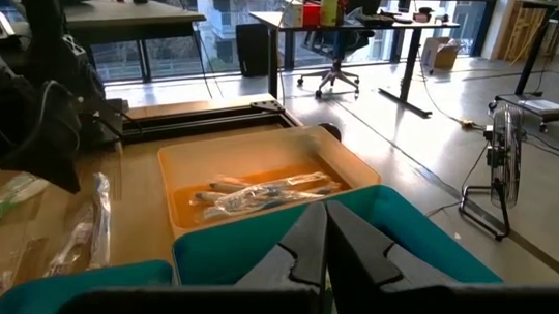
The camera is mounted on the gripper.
Prompt: From where this photo was taken, how far away is point x=184, y=120? A rough figure will do.
Response: 70 centimetres.

Prompt: Depth estimate for point x=114, y=108, please. A rough figure will do.
Response: 67 centimetres.

Prompt: Point x=538, y=81: less than 820 centimetres from camera?
Response: Yes.

Prompt: Is point x=293, y=68 located more distant from the camera compared to point x=278, y=232?
Response: Yes.

Prompt: Give the depth of point x=189, y=52 relative to the camera. A rough figure will do.
Response: 351 centimetres.

Prompt: dist point x=114, y=108 to point x=498, y=31? A rough figure will do.
Response: 516 centimetres.

